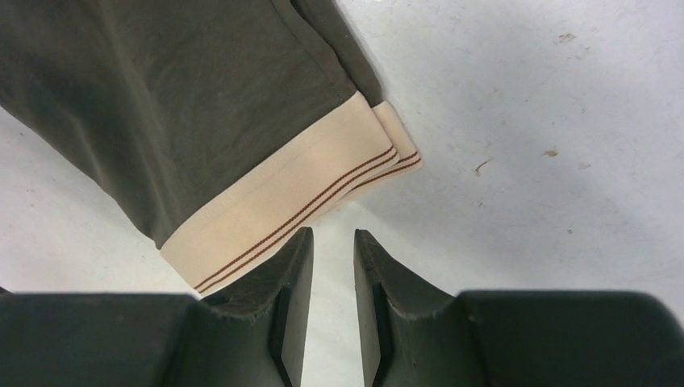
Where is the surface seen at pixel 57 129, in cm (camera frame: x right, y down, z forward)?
(-14.5, -3.3, 17.8)

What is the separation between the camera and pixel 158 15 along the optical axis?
0.479ft

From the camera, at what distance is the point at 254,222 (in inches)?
6.70

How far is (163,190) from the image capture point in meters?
0.18

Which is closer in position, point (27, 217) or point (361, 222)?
point (361, 222)

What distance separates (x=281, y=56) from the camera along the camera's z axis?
145mm

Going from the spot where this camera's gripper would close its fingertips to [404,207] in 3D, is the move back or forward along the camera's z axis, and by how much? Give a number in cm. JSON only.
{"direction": "forward", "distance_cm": 2.7}

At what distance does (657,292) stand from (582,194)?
0.230ft

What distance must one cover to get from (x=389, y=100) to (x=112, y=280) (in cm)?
23.3

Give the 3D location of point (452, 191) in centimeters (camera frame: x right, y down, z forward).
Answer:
(5.4, -0.1, 16.7)

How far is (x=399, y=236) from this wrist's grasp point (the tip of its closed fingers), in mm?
50

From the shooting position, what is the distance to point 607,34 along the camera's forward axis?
4.96 inches

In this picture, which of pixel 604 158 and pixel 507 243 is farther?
pixel 507 243

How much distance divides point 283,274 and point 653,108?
0.15 m

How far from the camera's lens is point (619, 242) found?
163 millimetres

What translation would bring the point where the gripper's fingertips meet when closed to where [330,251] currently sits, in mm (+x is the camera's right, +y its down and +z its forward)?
(-2, 15, 49)

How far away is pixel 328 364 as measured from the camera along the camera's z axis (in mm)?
248

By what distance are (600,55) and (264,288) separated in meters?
0.14

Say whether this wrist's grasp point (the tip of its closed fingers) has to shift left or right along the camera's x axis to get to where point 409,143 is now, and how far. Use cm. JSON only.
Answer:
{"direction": "right", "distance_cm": 3.5}

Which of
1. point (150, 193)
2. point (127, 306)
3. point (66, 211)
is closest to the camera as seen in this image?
point (127, 306)

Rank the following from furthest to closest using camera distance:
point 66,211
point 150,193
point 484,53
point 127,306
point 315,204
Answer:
point 66,211 → point 150,193 → point 315,204 → point 484,53 → point 127,306

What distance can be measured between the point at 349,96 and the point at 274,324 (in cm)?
10.6

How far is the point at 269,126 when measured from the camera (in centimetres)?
15.5

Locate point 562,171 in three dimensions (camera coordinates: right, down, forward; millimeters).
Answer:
(98, -10, 153)

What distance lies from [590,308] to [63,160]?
256mm

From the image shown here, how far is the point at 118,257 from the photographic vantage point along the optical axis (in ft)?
0.78
